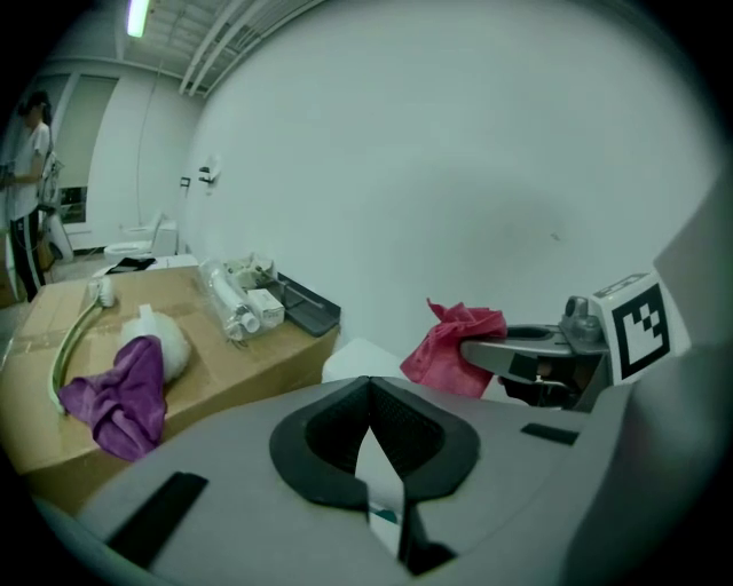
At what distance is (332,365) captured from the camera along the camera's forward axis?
0.839 ft

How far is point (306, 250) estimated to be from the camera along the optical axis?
518mm

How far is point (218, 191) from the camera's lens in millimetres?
822

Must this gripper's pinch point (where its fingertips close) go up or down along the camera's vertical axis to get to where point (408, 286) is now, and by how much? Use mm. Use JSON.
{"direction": "up", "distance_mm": 65}

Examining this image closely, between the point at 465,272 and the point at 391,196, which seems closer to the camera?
the point at 465,272

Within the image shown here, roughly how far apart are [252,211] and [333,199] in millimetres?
459

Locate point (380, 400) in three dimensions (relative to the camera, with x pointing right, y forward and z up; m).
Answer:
(0.008, 0.090, -0.062)

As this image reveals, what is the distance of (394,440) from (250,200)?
924mm

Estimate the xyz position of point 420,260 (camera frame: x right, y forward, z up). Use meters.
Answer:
(0.121, 0.372, 0.070)

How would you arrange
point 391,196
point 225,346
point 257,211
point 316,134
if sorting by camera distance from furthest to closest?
point 257,211 → point 316,134 → point 391,196 → point 225,346

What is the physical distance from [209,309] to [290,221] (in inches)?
14.53

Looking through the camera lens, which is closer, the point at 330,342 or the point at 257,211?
the point at 330,342

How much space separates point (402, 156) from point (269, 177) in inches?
21.22

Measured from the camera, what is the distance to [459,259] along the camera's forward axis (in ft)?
1.095

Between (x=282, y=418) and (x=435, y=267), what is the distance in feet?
1.212

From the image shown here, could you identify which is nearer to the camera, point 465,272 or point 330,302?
point 465,272

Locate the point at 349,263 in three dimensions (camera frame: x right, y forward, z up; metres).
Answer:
(-0.044, 0.454, 0.074)

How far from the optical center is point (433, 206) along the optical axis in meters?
0.341

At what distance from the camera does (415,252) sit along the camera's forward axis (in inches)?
14.76

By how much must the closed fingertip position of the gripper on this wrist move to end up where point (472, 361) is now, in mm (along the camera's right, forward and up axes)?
(95, 37, -15)

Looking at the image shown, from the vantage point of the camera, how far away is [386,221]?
15.49 inches

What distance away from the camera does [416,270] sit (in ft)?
1.246

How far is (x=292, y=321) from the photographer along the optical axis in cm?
45.0

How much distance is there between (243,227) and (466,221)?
2.892 feet

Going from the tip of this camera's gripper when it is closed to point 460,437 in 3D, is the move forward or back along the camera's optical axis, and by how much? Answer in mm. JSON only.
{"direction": "back", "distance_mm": 64}

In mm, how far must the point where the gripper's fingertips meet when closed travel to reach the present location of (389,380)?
13

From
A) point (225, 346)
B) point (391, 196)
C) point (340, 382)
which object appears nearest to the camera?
point (340, 382)
